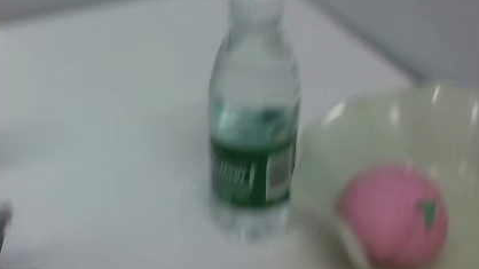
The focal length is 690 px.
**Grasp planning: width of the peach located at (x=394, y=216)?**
6.1cm

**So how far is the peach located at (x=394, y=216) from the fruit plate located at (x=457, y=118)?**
13.8cm

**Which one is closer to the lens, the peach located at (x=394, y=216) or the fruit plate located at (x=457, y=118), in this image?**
the peach

